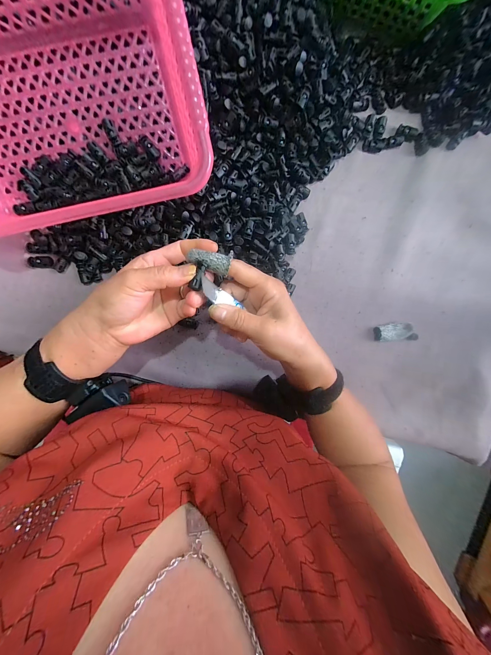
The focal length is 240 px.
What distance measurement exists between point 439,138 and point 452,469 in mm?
1375

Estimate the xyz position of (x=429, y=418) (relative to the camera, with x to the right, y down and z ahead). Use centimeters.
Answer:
(29.1, 14.4, 38.1)

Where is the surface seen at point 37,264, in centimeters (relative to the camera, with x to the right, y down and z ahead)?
(-28.3, -8.6, 32.9)

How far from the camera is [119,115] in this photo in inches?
11.55

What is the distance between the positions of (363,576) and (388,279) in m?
0.346

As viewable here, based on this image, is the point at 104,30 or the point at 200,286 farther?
the point at 104,30

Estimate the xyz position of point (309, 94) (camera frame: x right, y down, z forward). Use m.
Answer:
(0.080, -0.291, 0.301)

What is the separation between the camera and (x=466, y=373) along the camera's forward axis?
0.372 m

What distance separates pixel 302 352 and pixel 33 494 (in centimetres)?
23.9

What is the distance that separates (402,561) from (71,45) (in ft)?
1.893

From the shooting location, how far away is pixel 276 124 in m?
0.314

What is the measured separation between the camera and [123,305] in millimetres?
212

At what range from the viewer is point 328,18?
0.296 meters

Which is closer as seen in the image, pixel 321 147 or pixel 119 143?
pixel 119 143

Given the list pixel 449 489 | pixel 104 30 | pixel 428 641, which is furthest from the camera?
pixel 449 489

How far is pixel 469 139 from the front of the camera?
346 millimetres

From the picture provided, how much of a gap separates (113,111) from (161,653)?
475 mm

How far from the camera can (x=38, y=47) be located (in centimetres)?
26.8

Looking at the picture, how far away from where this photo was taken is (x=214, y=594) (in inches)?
5.83

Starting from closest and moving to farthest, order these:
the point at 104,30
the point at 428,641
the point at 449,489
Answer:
the point at 428,641, the point at 104,30, the point at 449,489

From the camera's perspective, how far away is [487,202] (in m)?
0.366

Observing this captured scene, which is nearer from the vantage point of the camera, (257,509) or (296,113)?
(257,509)

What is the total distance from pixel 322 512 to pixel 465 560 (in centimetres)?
141.5
